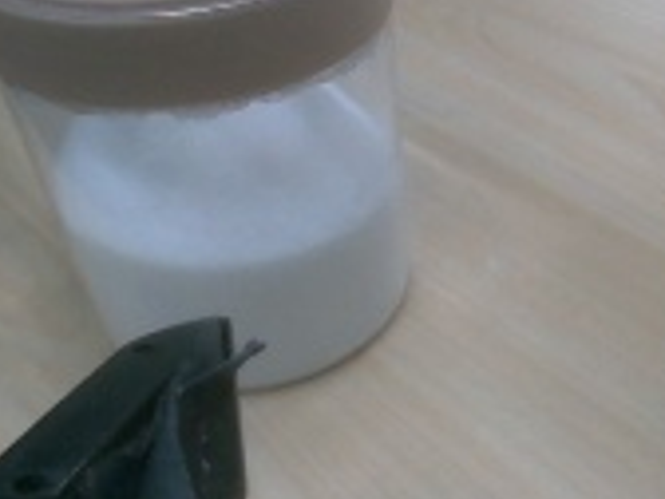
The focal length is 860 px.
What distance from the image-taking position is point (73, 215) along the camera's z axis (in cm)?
18.9

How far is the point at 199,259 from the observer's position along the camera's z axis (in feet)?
0.593

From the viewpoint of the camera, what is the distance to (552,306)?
21.5cm

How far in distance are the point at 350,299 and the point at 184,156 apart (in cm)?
5.3

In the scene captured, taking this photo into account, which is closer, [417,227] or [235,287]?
[235,287]

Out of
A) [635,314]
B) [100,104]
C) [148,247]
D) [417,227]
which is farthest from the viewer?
[417,227]

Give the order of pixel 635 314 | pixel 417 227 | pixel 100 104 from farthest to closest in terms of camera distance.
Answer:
pixel 417 227, pixel 635 314, pixel 100 104

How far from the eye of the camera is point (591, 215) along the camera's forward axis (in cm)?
24.1

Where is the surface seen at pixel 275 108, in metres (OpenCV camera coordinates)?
(-0.009, -0.025, 0.161)

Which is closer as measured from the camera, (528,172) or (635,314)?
(635,314)

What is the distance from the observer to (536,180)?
25.7 centimetres

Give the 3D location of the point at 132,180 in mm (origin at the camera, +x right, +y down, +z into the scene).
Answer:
(-36, -13, 171)

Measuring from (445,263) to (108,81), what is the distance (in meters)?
0.108

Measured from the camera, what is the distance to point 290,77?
0.156m

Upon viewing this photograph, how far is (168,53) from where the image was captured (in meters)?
0.149

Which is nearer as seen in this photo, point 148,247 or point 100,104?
point 100,104

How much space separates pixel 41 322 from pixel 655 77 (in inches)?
8.37

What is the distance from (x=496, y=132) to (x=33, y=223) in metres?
0.142

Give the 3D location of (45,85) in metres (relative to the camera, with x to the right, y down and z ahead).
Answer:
(-0.048, -0.028, 0.160)

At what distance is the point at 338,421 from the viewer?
19.6 cm

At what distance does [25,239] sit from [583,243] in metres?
0.158

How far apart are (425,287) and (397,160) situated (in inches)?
1.65

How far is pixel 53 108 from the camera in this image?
0.165 meters
